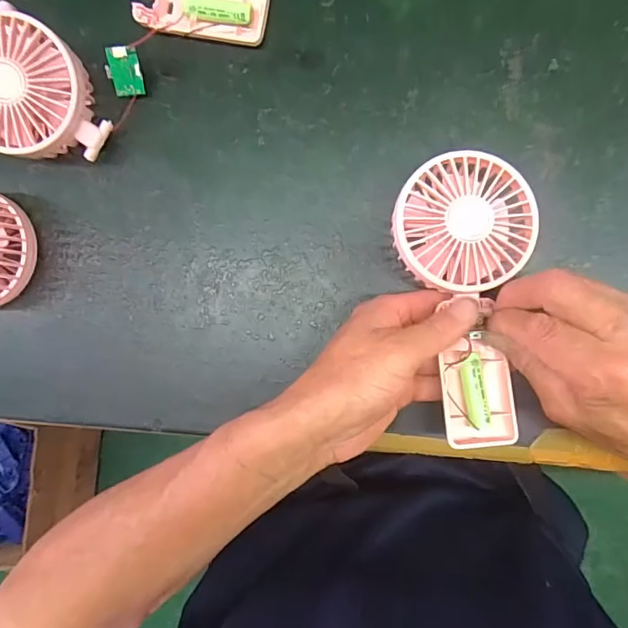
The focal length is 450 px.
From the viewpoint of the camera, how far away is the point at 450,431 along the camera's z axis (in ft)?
0.944

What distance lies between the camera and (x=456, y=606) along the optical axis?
0.259 metres

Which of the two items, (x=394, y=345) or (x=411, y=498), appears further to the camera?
(x=411, y=498)

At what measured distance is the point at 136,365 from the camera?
1.137 feet

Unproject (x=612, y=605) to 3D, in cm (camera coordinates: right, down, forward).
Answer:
(66.4, 64.8, 100.3)

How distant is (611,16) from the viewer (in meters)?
0.311

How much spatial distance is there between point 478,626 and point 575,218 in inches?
10.40

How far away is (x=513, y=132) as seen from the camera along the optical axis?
31.8 cm

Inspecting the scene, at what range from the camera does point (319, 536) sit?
0.310 m

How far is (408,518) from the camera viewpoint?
1.060 ft

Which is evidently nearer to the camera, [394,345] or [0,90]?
[394,345]

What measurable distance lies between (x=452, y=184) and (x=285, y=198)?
0.120m

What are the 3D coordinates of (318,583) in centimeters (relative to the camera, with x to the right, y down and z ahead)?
(0.3, 16.1, 27.2)

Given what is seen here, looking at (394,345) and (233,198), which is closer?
(394,345)

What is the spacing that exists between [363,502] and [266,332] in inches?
5.81

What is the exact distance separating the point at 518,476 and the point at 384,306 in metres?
0.220

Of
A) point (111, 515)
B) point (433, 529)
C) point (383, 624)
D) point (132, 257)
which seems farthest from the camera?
point (132, 257)

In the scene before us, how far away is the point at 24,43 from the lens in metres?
0.304

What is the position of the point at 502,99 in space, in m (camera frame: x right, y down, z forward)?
(0.133, -0.152, 0.320)

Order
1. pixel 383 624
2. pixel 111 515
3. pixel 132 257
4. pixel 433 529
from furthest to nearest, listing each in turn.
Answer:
1. pixel 132 257
2. pixel 433 529
3. pixel 111 515
4. pixel 383 624

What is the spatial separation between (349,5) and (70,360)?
0.335 m

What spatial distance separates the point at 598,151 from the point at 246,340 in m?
0.283

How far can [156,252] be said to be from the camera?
34.0 cm
